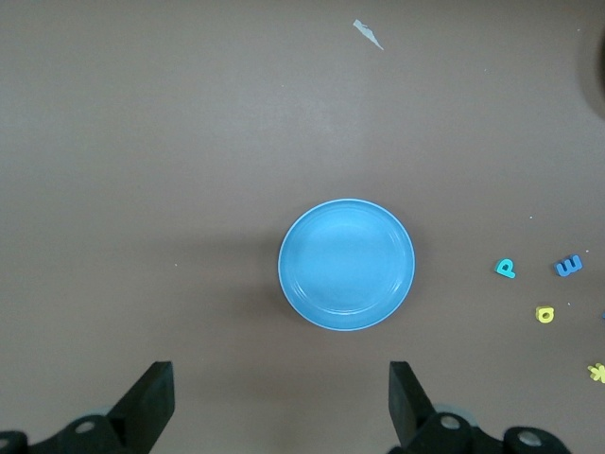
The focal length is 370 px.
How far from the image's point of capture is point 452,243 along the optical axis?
552 mm

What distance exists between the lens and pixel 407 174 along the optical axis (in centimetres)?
53.3

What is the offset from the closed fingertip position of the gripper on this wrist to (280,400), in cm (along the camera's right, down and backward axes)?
(-3.0, 20.9, -42.0)

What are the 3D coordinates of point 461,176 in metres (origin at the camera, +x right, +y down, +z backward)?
(0.229, -0.080, -0.535)

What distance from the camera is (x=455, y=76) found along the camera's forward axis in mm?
512

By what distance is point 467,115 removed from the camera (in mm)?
522

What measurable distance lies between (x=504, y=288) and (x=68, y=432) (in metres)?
0.60

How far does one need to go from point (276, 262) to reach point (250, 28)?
328 millimetres

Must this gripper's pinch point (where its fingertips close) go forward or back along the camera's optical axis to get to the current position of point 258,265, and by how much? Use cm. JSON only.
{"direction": "forward", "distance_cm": 38.5}

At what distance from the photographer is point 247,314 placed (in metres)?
0.56

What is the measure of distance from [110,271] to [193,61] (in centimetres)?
32.7

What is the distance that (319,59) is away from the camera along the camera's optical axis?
504 mm

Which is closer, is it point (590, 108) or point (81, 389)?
point (590, 108)

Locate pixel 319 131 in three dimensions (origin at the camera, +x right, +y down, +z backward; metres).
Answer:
(0.021, -0.141, -0.520)

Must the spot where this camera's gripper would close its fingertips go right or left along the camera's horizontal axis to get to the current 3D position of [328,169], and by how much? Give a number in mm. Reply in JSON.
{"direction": "right", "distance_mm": 44}

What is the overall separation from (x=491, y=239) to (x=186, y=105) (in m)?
0.49

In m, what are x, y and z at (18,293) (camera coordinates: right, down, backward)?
(-0.431, 0.094, -0.546)

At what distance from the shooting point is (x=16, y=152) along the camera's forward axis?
1.682 ft

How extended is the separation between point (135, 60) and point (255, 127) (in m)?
0.19

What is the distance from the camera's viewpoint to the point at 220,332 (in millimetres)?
564

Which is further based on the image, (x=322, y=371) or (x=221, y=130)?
(x=322, y=371)

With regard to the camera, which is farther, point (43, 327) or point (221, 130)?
point (43, 327)

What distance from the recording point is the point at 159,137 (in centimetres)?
51.5

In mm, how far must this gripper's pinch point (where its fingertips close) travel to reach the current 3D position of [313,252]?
377

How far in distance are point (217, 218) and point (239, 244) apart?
1.93 inches
